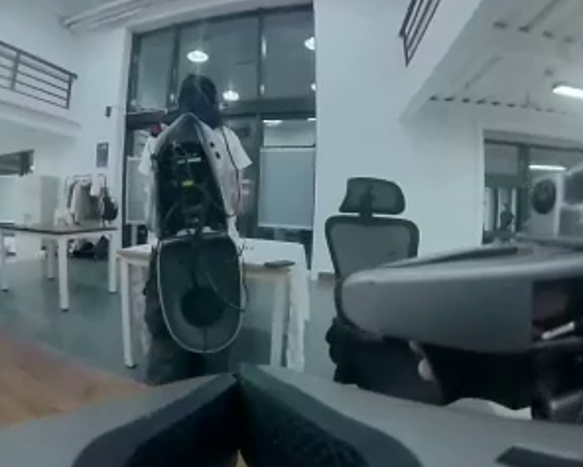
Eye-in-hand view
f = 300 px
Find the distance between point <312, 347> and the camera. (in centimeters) Roughly 228.0 centimeters from the viewpoint.
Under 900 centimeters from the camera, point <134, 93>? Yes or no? Yes.
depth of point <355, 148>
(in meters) Maybe 4.124 meters.
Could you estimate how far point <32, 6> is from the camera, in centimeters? Approximately 308.5 centimeters.
